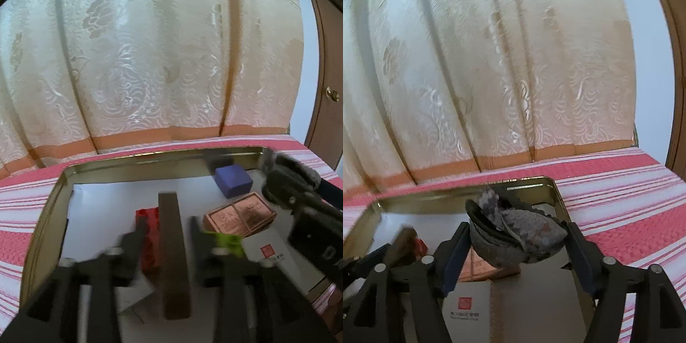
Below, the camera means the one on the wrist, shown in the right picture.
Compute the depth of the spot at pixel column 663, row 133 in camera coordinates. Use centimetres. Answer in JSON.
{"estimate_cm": 40.7}
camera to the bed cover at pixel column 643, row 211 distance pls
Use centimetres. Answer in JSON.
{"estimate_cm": 18.9}
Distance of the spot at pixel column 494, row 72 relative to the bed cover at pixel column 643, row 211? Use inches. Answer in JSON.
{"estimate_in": 12.1}
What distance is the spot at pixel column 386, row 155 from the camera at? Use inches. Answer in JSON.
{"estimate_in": 11.7}
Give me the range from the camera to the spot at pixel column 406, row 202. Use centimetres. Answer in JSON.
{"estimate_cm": 22.8}
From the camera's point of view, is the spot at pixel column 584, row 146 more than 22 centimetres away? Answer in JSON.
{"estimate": true}
